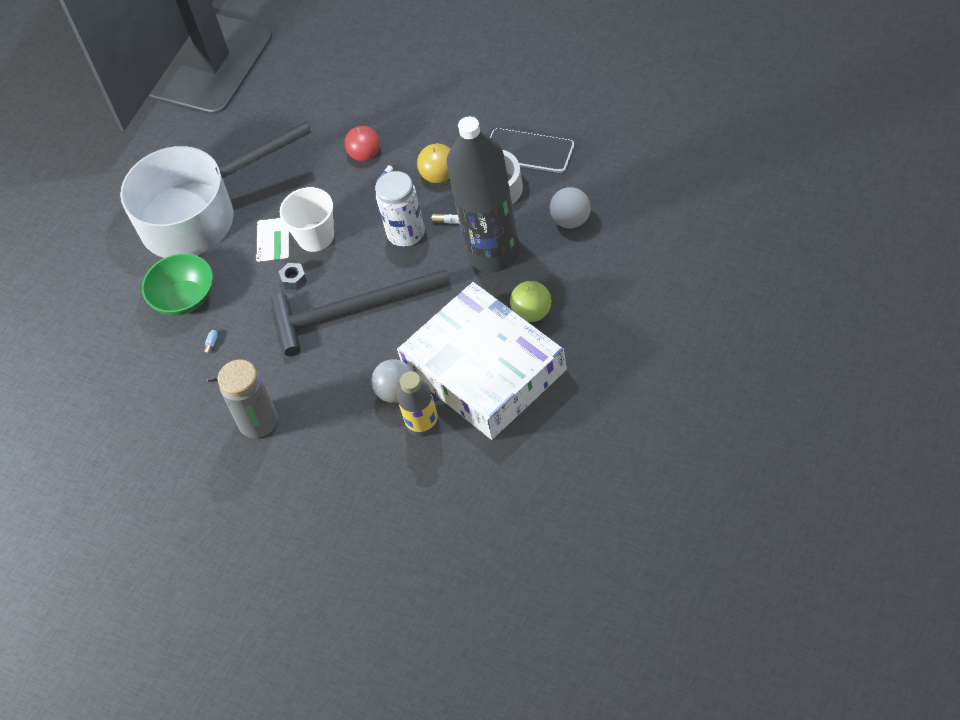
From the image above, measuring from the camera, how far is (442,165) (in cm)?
266.3

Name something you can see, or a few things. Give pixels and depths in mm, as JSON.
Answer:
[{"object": "ball", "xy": [388, 379], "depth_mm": 2428}, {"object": "bottle", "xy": [417, 405], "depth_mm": 2367}]

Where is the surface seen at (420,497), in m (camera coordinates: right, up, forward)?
(-0.089, -0.205, 2.382)

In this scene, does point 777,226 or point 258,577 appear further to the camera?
point 777,226

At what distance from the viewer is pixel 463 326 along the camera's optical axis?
8.100 feet

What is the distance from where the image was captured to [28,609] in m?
2.361

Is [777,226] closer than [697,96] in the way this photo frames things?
Yes

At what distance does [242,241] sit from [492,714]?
95.0cm

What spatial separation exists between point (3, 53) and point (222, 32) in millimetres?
427

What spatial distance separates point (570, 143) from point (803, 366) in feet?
1.909

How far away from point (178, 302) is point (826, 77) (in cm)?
116.0

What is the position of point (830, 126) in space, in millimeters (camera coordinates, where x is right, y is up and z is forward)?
(586, 390, 2671)

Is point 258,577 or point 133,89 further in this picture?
point 133,89

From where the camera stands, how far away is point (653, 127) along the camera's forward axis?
2.718 metres

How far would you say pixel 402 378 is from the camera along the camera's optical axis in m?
2.355

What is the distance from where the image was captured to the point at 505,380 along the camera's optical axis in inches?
94.70

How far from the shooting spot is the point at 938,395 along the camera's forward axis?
2.367m

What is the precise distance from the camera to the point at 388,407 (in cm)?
247.6
